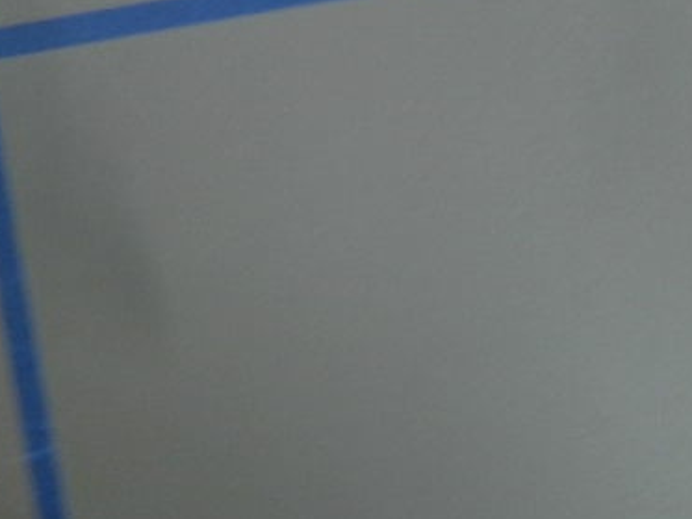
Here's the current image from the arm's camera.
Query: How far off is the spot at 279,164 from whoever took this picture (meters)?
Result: 0.284
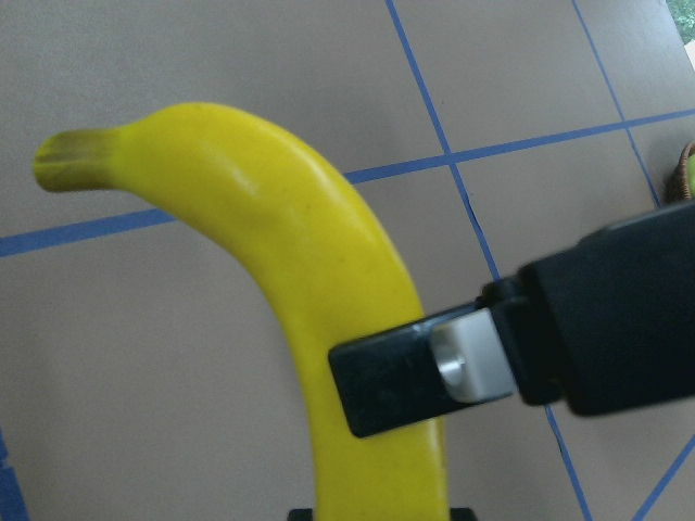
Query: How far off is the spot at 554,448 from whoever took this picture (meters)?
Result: 0.458
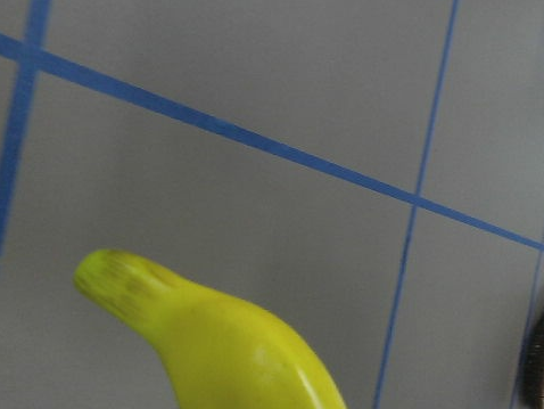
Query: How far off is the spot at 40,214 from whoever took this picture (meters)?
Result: 0.260
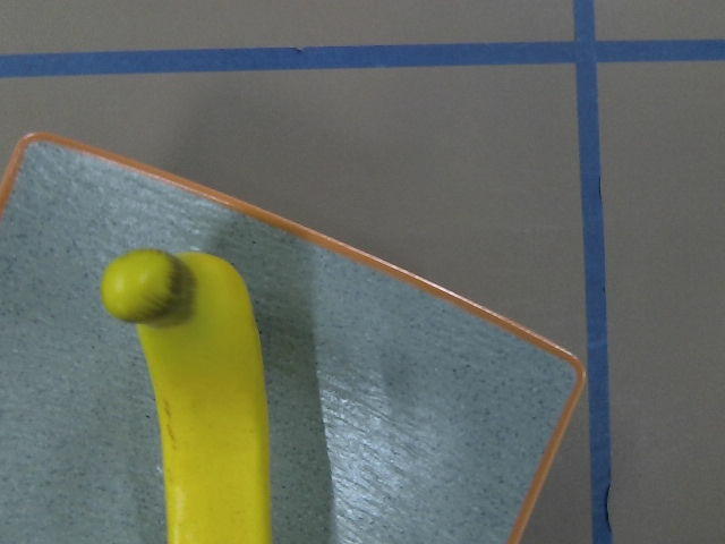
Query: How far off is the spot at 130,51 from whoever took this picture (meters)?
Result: 0.235
